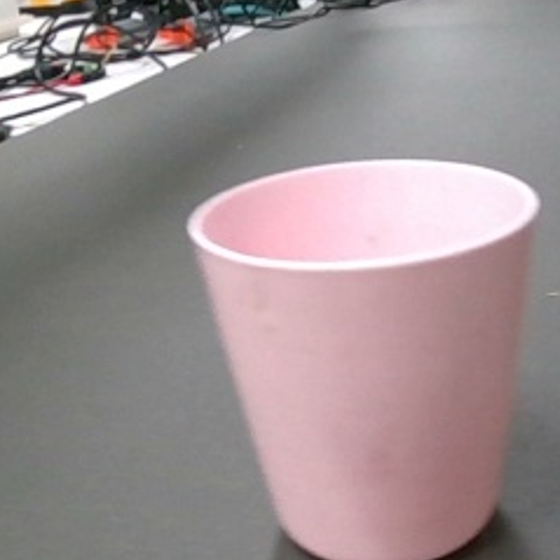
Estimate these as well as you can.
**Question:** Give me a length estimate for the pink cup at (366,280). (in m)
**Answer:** ~0.099 m

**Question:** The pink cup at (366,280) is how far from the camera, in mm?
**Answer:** ~169 mm

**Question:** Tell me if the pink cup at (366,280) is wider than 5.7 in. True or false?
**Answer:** false

